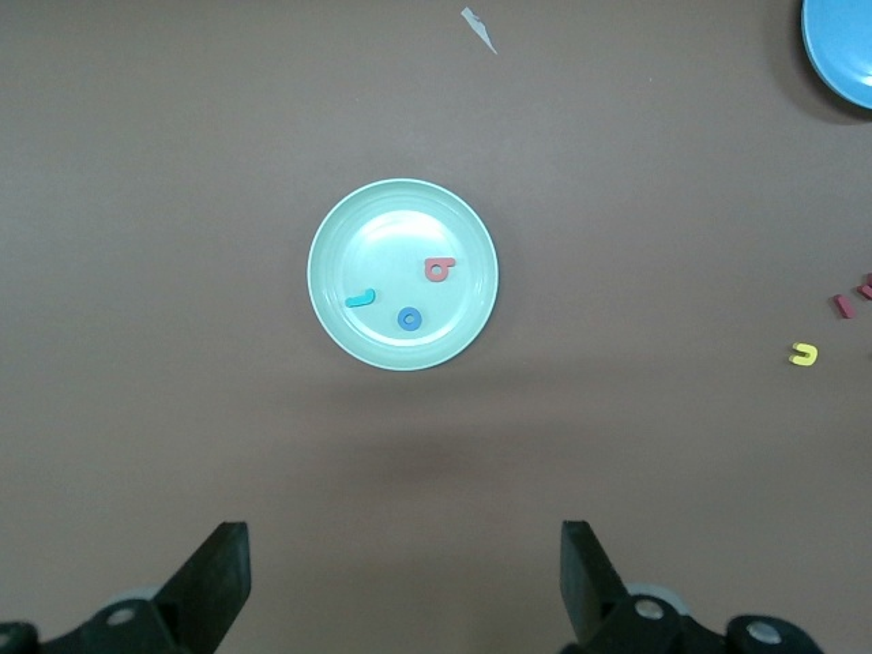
- the plate at (x=403, y=273) horizontal offset from tool tip: left: 29 mm
